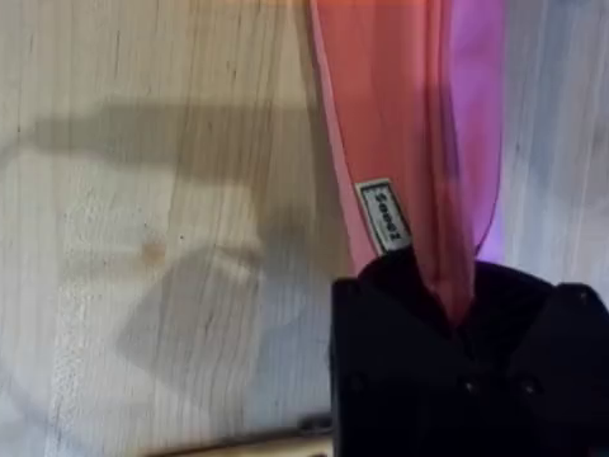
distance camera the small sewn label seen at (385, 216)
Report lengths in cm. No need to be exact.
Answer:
18 cm
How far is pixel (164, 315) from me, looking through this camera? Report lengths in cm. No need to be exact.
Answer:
23 cm
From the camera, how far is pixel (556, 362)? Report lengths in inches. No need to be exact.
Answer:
4 in
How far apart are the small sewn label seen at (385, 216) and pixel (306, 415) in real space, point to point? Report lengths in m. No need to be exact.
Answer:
0.13 m
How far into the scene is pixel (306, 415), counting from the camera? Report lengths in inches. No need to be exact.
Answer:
10 in
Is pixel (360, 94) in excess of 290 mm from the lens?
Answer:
no
